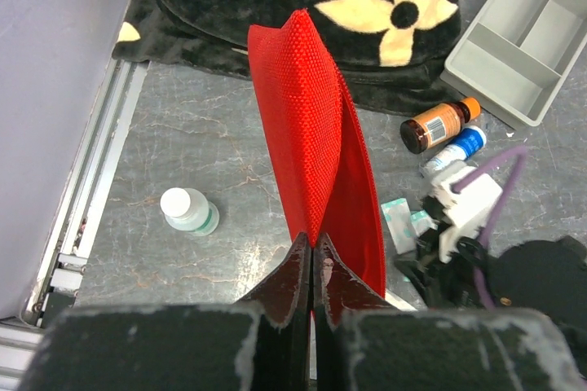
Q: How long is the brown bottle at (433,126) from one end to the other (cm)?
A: 10.4 centimeters
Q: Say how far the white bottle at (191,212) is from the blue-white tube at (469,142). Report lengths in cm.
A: 33.7 centimeters
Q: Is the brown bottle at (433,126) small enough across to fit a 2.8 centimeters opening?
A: no
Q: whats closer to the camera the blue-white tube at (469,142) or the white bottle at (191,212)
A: the white bottle
